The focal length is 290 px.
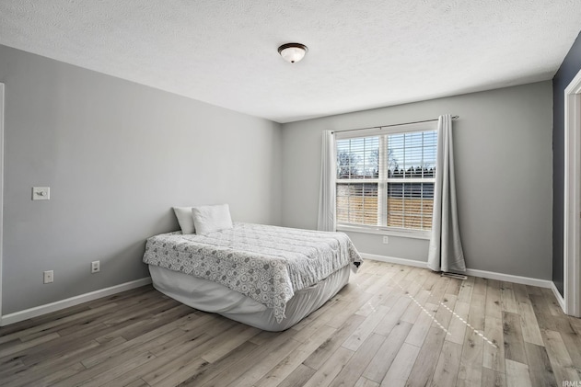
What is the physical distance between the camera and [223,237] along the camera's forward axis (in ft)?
11.2

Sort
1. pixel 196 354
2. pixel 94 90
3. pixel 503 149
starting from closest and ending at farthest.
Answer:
pixel 196 354
pixel 94 90
pixel 503 149

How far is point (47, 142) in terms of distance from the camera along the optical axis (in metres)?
2.76

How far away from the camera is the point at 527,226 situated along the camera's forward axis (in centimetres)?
352

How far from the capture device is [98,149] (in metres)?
3.13

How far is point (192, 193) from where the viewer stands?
13.4 feet

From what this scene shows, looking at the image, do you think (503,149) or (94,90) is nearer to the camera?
(94,90)

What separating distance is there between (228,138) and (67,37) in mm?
2408

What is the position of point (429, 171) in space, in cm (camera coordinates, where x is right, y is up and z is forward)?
(201, 32, 421)

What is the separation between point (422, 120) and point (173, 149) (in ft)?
11.5

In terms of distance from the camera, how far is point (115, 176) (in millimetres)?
3261

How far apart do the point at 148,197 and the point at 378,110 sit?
11.7 ft

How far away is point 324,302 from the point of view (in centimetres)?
302

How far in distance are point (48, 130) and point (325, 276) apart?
3.03 m

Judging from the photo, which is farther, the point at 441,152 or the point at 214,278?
the point at 441,152

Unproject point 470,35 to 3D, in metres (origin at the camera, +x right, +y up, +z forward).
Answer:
(1.47, 1.29, 2.36)

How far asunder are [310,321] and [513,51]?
10.1 ft

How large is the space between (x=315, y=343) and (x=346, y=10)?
97.2 inches

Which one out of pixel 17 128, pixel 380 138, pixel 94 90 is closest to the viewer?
pixel 17 128

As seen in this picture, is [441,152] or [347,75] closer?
[347,75]

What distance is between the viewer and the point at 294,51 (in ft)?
8.20

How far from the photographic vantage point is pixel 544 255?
3433mm

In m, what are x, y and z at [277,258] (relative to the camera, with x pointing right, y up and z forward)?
(-0.11, -0.56, 2.50)
